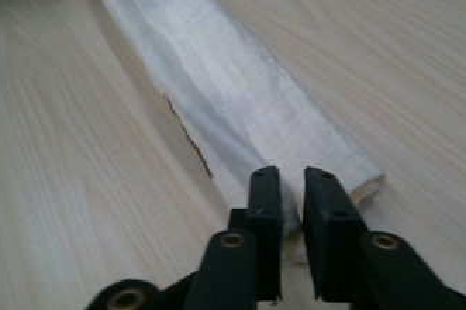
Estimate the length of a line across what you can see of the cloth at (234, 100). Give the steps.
Real size ≈ 6.0 cm
Edges: (193, 141), (276, 61)
Size in the image = √((276 - 193)² + (141 - 61)²) = 115 px
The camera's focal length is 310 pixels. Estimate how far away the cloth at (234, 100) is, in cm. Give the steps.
Depth = focal length · real size / size in the image = 310 · 6.0 / 115 = 16.2 cm
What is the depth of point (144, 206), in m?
0.150
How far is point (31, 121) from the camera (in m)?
0.182
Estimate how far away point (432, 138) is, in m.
0.158
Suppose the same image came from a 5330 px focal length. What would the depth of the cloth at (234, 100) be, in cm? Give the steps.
Depth = focal length · real size / size in the image = 5330 · 6.0 / 115 = 278.1 cm
